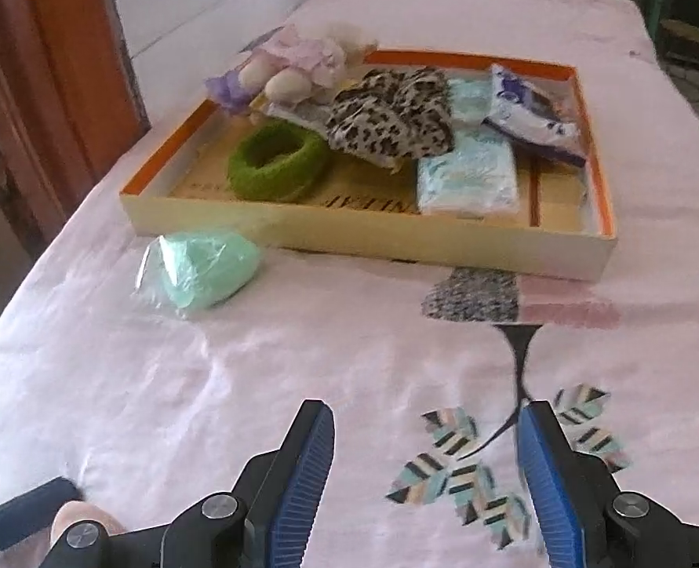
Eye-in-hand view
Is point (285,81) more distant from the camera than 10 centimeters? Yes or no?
Yes
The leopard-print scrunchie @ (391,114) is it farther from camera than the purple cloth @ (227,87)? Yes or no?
No
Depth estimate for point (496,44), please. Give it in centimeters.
About 48.1 centimeters
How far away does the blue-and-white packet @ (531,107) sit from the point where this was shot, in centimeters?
About 29.3 centimeters
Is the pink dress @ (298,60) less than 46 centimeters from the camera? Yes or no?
Yes
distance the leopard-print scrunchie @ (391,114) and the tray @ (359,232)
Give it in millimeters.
About 77 millimeters
